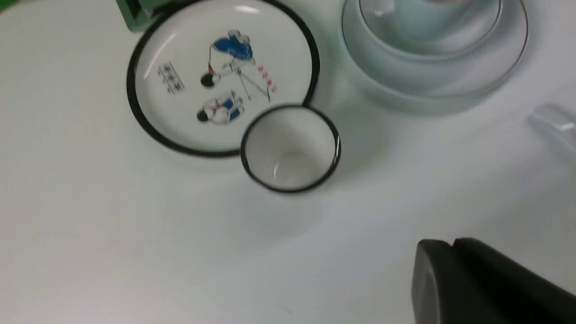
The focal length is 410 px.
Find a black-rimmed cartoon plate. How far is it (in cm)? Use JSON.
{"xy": [225, 62], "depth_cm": 41.8}
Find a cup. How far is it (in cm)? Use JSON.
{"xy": [290, 138], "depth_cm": 34.6}
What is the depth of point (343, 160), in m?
0.383
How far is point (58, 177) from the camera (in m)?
0.400
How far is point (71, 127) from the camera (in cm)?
41.6
